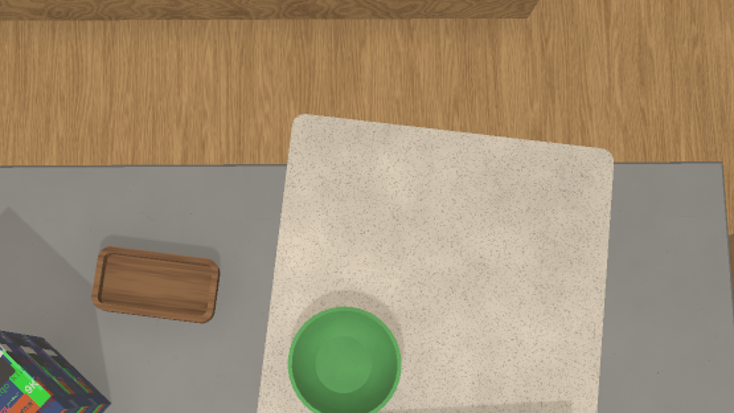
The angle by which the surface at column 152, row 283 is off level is 0 degrees.
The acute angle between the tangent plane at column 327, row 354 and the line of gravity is 90 degrees.
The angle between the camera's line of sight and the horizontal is 81 degrees.
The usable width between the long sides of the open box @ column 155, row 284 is 38 mm.
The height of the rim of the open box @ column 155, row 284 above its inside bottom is 16 mm.
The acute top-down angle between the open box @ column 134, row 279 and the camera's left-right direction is 7 degrees.
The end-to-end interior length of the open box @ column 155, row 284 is 82 mm.
